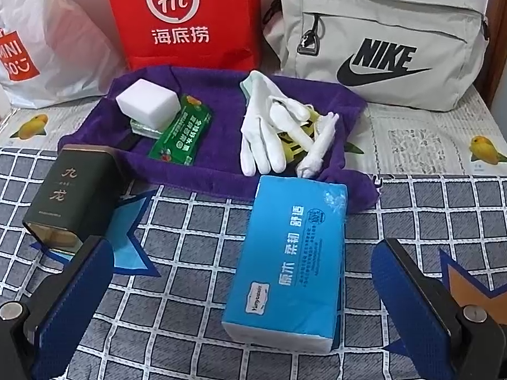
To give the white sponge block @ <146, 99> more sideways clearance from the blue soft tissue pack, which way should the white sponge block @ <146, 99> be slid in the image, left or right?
Left.
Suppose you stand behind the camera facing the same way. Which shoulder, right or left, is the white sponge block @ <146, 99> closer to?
Left.
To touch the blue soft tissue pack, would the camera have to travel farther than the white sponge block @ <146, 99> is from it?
No.
